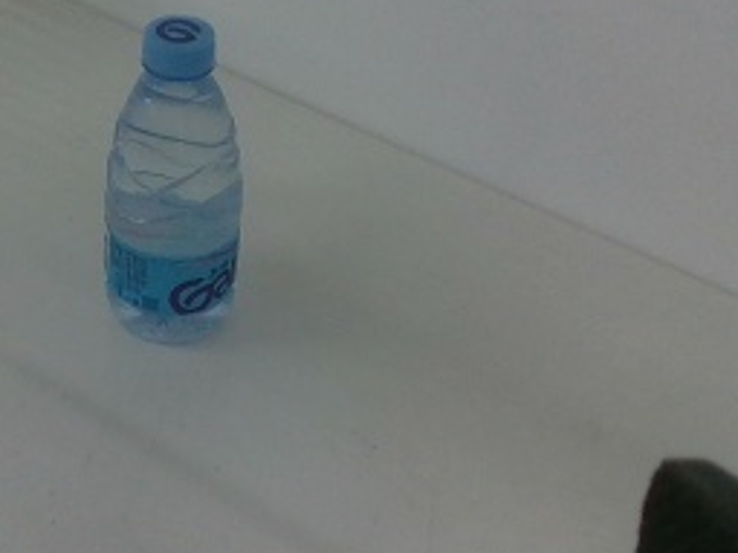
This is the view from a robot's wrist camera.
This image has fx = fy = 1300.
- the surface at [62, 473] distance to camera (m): 0.567
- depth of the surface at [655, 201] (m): 0.732
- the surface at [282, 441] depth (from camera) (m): 0.609
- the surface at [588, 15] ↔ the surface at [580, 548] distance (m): 0.269
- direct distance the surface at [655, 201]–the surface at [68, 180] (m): 0.319
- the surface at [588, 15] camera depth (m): 0.693
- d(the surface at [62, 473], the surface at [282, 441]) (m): 0.103
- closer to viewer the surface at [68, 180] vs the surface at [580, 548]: surface at [580, 548]
